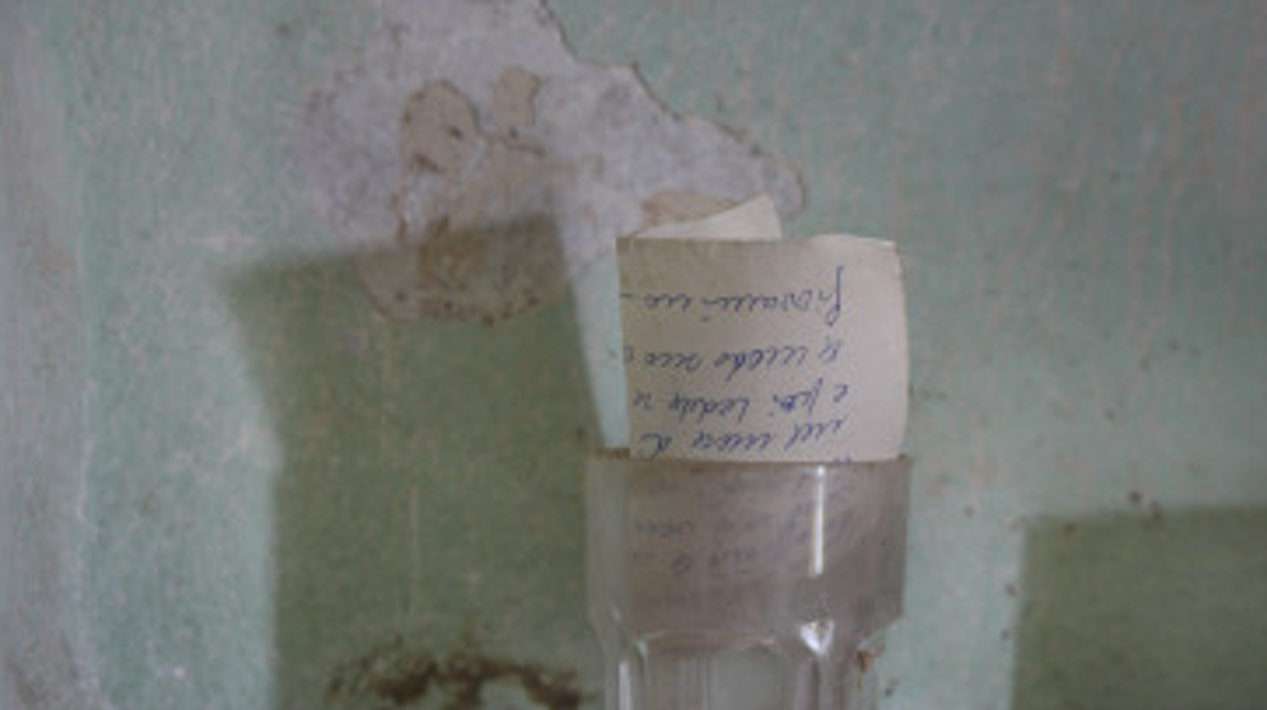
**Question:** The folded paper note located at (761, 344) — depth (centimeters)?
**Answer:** 60.5 cm from the camera.

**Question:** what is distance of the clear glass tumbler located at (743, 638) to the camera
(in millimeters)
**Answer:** 612 mm.

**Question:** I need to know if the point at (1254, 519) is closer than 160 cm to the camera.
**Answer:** Yes

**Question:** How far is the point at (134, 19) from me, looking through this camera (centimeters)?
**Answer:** 64.8 cm from the camera.

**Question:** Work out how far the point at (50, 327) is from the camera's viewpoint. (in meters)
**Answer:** Around 0.631 m.

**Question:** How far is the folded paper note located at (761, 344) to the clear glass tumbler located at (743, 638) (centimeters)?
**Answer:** Somewhere around 7.4 cm.

